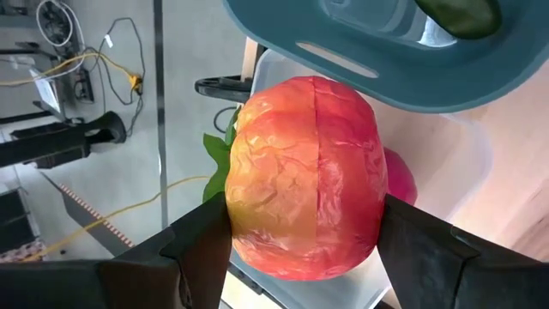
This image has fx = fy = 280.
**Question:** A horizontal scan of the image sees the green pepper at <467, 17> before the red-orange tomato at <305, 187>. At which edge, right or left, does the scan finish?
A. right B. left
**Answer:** B.

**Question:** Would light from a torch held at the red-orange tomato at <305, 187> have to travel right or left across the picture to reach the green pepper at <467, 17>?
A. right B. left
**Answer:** A.

